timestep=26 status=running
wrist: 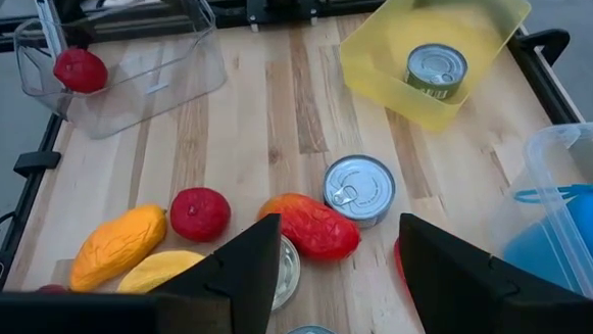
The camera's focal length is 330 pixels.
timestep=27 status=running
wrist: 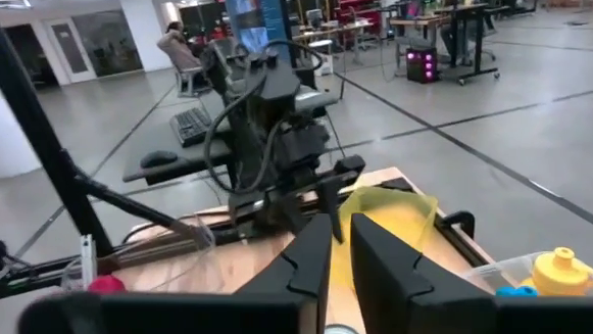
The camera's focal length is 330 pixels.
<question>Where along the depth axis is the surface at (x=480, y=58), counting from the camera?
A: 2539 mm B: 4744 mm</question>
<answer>B</answer>
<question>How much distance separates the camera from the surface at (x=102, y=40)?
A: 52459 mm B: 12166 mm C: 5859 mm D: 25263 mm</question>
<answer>C</answer>
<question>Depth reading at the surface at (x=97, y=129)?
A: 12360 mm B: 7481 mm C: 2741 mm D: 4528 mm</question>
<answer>D</answer>
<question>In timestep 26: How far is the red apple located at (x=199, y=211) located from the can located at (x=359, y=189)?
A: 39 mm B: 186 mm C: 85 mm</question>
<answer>B</answer>
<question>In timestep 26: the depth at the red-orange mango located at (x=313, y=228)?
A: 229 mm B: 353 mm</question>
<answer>B</answer>
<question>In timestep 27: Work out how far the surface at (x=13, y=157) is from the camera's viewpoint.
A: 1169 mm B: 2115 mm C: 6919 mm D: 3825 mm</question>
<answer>D</answer>
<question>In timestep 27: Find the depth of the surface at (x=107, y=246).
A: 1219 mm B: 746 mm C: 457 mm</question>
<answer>B</answer>
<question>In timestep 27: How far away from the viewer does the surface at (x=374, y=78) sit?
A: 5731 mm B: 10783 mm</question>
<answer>A</answer>
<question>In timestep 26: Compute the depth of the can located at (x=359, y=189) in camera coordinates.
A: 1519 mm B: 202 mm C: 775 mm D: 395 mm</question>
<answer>D</answer>
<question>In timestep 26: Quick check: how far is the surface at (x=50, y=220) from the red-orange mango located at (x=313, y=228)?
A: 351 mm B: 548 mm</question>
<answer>A</answer>
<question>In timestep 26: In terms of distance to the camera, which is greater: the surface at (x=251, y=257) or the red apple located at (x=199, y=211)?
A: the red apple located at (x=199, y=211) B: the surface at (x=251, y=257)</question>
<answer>A</answer>
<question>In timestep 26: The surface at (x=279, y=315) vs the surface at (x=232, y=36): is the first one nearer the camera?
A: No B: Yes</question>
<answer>B</answer>
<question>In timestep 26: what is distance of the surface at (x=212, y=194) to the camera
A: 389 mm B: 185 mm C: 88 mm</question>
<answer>A</answer>
